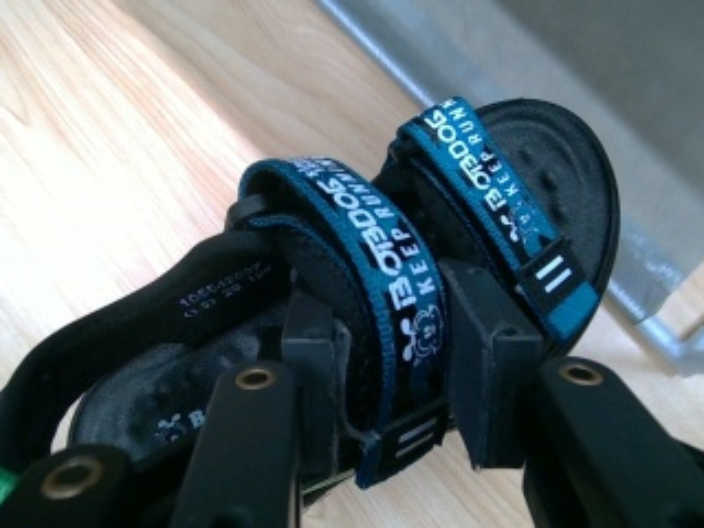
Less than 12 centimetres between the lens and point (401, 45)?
Nope.
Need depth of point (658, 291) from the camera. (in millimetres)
Around 251 millimetres.
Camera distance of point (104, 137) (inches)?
Around 10.3 inches.
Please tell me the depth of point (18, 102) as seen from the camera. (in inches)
Around 10.5 inches.
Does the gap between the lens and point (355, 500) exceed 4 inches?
Yep.
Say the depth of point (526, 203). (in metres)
Around 0.105 metres.
